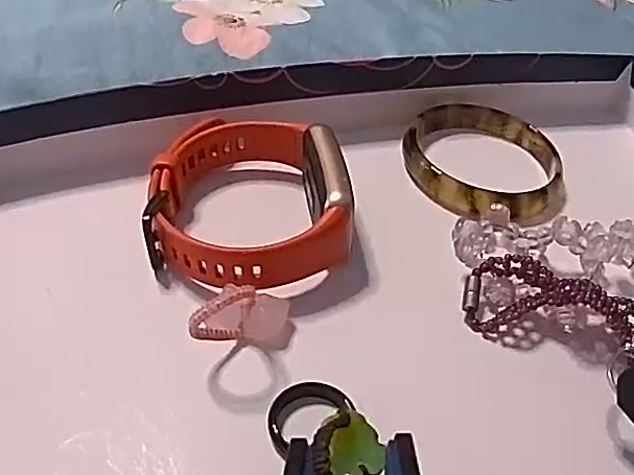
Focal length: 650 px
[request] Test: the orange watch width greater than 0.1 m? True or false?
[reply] false
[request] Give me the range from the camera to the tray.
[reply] about 0.146 m
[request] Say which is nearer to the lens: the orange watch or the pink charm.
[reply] the pink charm
